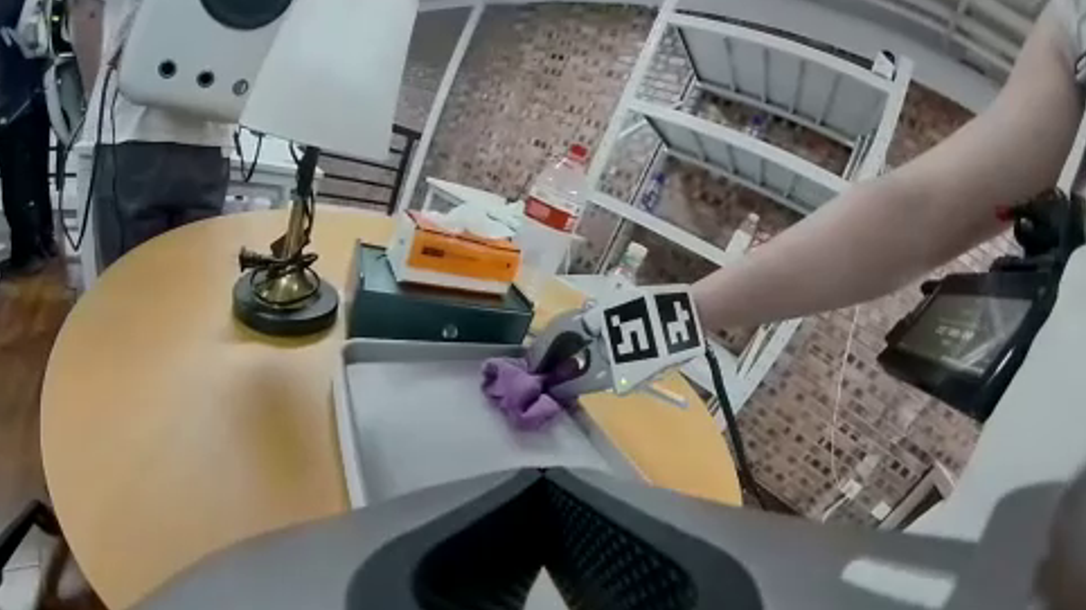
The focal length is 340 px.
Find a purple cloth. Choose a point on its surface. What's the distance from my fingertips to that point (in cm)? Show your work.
Where the fingertips would meet: at (561, 462), depth ≈ 11.0 cm
Purple cloth: at (519, 395), depth ≈ 37.9 cm
Forward = object depth - fingertip depth = 37.9 - 11.0 = 26.9 cm
Right of the fingertips ≈ -2.9 cm
Down from the fingertips ≈ 4.7 cm
Straight-line distance = √(forward² + right² + down²) = √(26.9² + (-2.9)² + 4.7²) = 27.5 cm
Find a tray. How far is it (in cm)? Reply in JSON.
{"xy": [399, 395], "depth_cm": 36.0}
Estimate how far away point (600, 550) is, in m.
0.077
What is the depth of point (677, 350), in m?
0.270
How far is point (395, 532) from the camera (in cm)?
6.5
